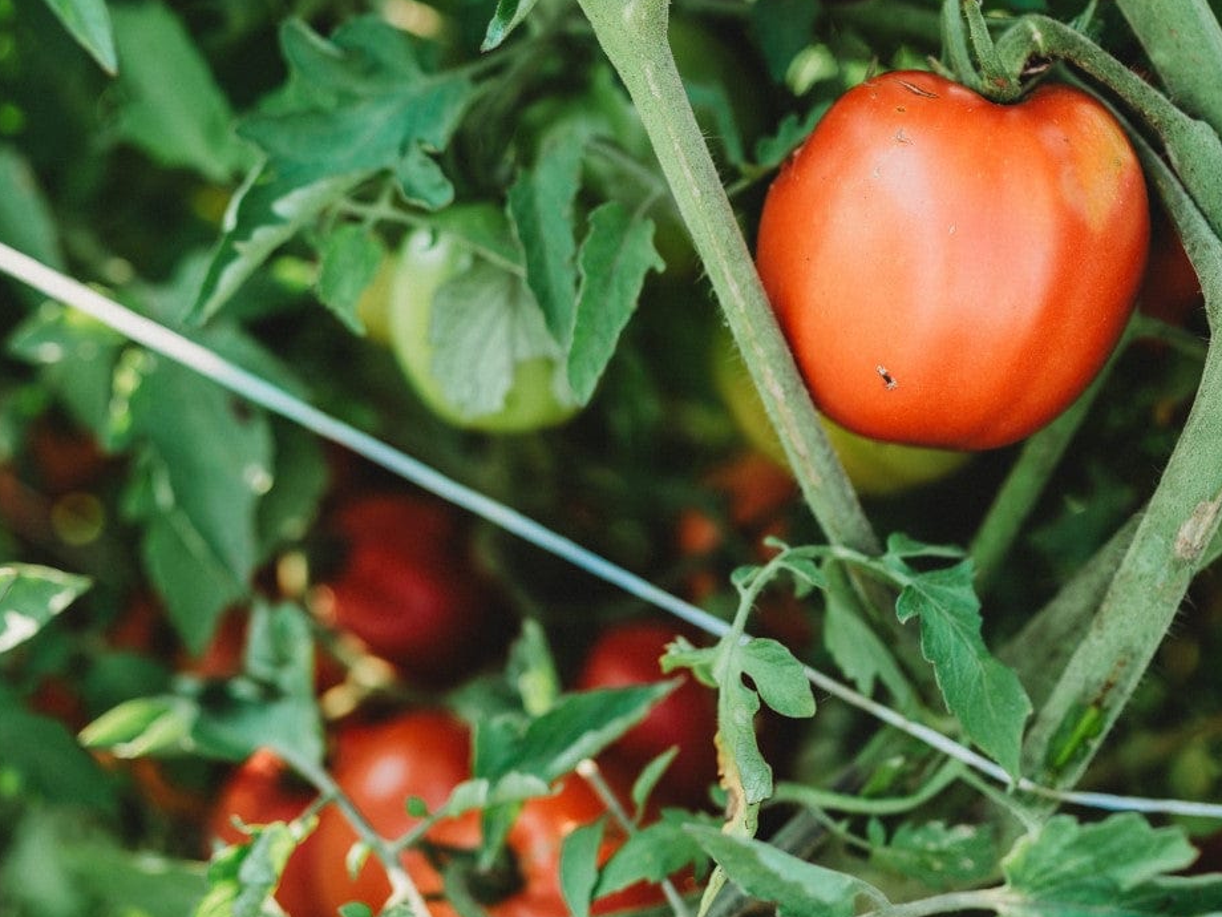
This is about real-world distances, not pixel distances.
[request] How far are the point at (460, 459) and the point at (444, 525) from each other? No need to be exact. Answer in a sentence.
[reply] Measured in 3D, the distance from the point at (460, 459) to the point at (444, 525) is 3 centimeters.
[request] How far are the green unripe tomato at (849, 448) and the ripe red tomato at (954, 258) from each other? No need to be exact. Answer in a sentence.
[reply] Measured in 3D, the distance from the green unripe tomato at (849, 448) to the ripe red tomato at (954, 258) is 11 centimeters.
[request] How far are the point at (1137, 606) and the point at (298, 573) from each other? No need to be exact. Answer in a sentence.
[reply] Measured in 3D, the distance from the point at (1137, 606) to the point at (298, 573) is 29 centimeters.
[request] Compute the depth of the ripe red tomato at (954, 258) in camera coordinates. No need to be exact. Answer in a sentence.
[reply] Judging by eye, the ripe red tomato at (954, 258) is 37 centimeters from the camera.
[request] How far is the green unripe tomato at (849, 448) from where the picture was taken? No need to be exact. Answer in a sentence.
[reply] The distance from the camera to the green unripe tomato at (849, 448) comes out to 47 centimeters.
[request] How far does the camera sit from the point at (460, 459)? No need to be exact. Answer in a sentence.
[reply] From where the picture was taken, the point at (460, 459) is about 58 centimeters away.
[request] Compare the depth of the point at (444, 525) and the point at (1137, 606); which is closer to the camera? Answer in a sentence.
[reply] Looking at the point at (444, 525) and the point at (1137, 606), what sits nearer the lens is the point at (1137, 606).
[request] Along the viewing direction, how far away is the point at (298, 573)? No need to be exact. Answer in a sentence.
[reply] The estimated depth of the point at (298, 573) from the camera is 59 centimeters.
